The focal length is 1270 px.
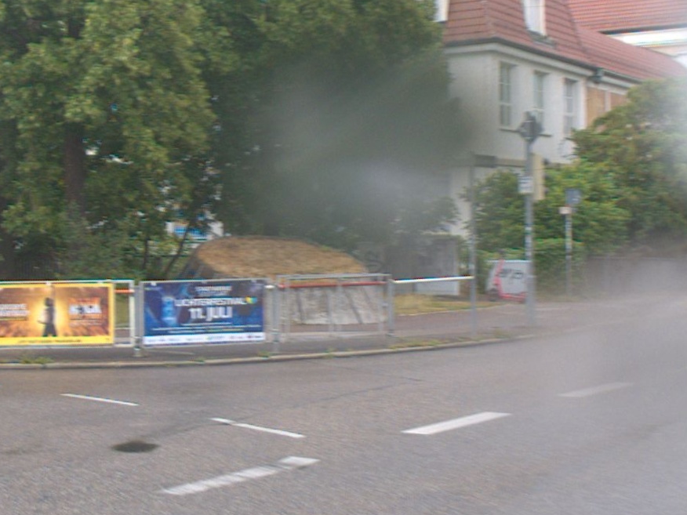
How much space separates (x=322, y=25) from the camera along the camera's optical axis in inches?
1184

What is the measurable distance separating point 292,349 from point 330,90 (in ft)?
40.6

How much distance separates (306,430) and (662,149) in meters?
43.7

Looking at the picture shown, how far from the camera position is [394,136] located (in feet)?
98.5

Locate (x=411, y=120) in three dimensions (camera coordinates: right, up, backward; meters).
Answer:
(1.59, 3.08, -29.92)

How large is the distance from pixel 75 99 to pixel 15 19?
230 centimetres

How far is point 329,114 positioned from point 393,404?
18.0 m

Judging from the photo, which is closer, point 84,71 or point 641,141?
point 84,71

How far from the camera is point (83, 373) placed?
15.7 metres

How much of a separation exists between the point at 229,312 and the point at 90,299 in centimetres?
204

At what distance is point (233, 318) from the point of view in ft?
60.9

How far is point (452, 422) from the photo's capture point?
10677 millimetres

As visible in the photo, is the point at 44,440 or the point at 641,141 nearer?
the point at 44,440

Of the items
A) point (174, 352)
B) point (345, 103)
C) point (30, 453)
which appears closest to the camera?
point (30, 453)

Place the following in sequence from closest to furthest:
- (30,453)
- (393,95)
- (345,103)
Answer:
(30,453) < (393,95) < (345,103)

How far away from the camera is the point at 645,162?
2000 inches

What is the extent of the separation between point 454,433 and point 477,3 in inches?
1589

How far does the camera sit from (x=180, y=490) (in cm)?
795

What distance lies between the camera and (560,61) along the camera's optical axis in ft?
178

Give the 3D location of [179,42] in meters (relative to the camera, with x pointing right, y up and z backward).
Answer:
(-3.18, 3.99, -24.48)

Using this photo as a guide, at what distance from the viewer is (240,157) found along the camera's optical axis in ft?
100

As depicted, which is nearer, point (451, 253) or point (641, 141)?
point (451, 253)

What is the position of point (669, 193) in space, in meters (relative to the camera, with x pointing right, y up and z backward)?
(12.16, 2.32, -48.55)
